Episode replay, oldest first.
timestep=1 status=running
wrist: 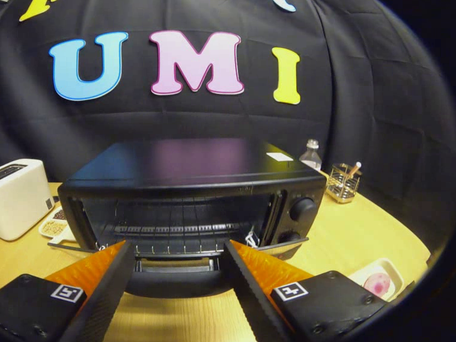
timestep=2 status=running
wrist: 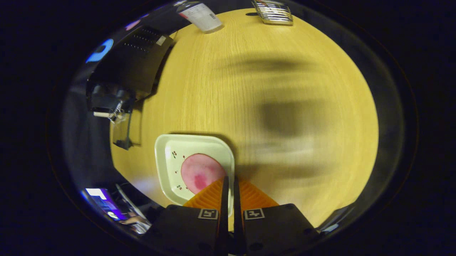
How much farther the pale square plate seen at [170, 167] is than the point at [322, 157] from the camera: 7.4 cm.
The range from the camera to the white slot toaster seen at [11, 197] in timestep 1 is 21.8 cm.
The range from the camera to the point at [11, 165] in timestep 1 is 27.4 cm.
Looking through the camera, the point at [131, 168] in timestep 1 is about 24.0 cm away.
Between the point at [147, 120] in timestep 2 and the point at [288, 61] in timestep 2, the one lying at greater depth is the point at [147, 120] in timestep 2.
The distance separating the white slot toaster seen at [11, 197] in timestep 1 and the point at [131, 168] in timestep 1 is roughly 32.8 cm.
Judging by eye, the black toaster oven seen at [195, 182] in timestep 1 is 21.1 cm from the camera.
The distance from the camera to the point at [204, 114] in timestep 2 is 16.1 cm.
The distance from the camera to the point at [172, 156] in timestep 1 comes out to 29.6 cm.
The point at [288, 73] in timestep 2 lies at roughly 11.4 cm from the camera.
